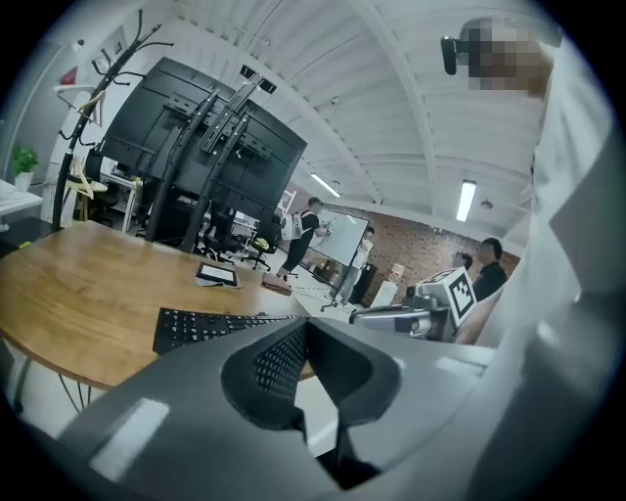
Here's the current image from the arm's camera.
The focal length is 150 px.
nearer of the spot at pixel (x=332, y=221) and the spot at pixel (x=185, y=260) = The spot at pixel (x=185, y=260)
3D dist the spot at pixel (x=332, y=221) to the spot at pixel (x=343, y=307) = 1.75m
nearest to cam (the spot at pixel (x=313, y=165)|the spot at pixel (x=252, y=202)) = The spot at pixel (x=252, y=202)
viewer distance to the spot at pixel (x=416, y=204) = 3.09m
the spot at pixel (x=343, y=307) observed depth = 2.81m
